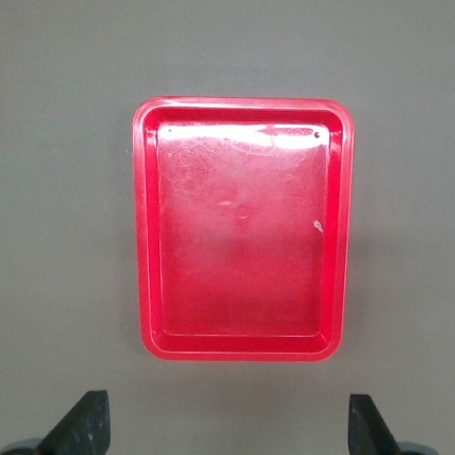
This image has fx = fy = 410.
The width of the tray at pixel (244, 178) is 0.26 metres.
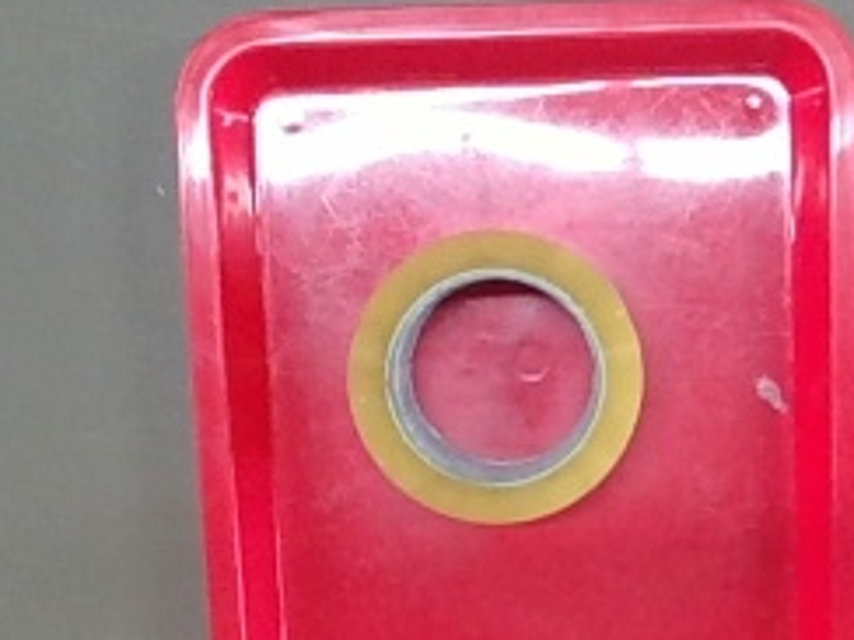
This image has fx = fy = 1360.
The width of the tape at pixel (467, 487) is 0.11 metres.
